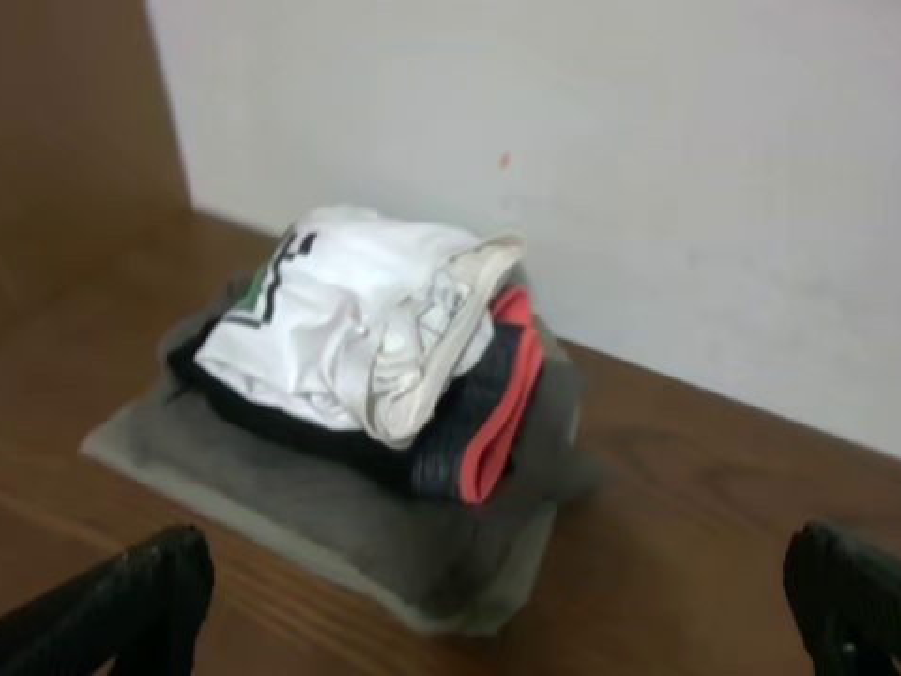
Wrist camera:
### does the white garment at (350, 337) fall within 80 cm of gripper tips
yes

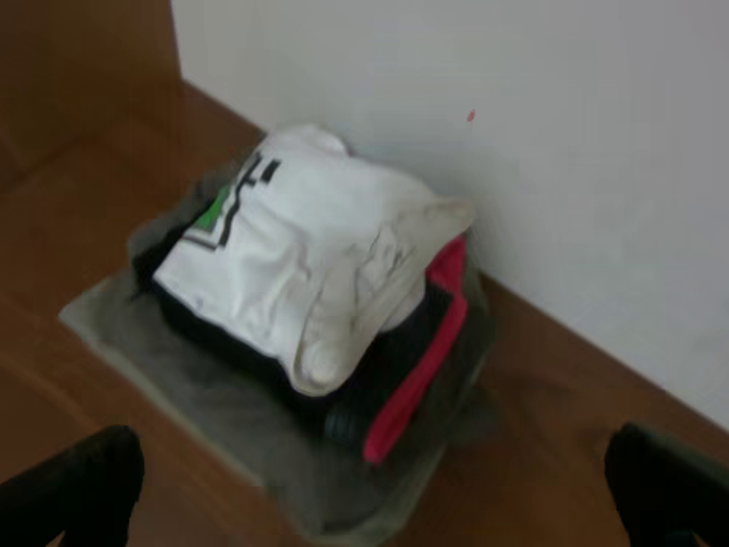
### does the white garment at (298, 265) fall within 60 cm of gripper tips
yes

